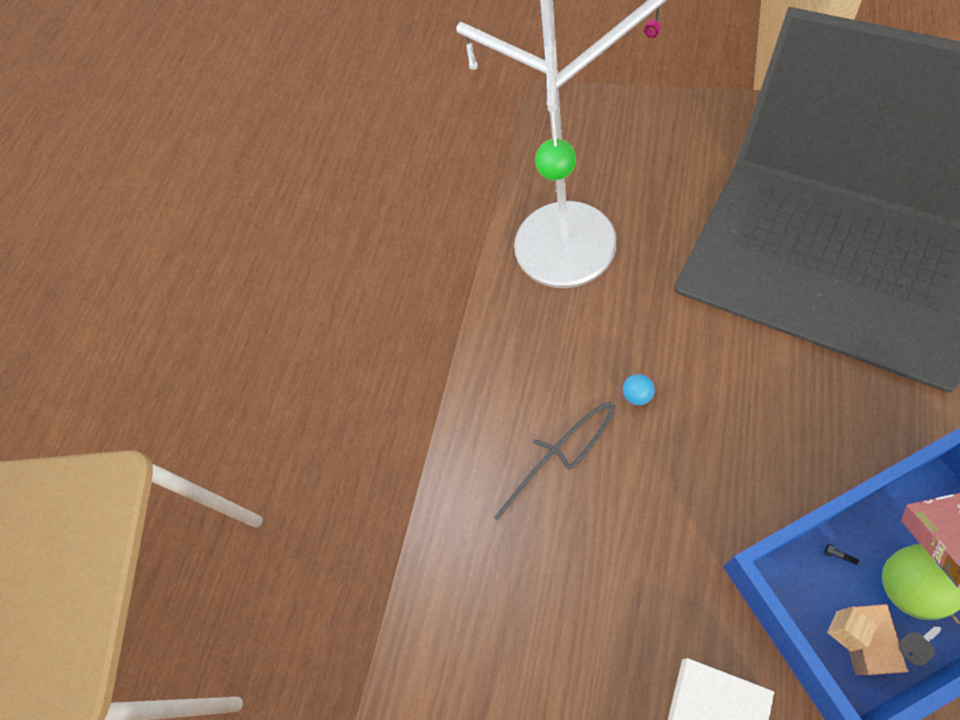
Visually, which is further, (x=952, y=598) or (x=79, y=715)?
(x=79, y=715)

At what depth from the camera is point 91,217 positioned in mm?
2072

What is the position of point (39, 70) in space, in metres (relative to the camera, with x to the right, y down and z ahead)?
(-1.605, -1.055, 2.436)

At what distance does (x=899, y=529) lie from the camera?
2.497 feet

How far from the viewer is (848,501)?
0.715 meters

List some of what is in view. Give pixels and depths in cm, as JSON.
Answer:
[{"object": "ball", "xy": [555, 159], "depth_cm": 68.8}, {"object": "block", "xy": [852, 629], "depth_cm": 65.9}]

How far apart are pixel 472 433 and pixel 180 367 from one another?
3.891 feet

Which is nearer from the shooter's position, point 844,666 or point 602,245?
point 844,666

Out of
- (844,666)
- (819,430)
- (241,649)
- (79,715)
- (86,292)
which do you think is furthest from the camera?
(86,292)

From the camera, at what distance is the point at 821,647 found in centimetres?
72.3

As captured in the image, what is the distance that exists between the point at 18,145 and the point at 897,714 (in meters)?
2.773

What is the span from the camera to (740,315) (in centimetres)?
90.1

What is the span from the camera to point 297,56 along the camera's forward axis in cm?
224.4

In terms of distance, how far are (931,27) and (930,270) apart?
1447mm

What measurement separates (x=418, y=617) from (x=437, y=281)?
3.586ft

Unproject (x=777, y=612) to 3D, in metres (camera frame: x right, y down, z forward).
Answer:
(0.303, 0.257, 0.680)

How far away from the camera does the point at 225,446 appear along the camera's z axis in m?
1.657

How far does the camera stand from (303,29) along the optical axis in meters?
2.299
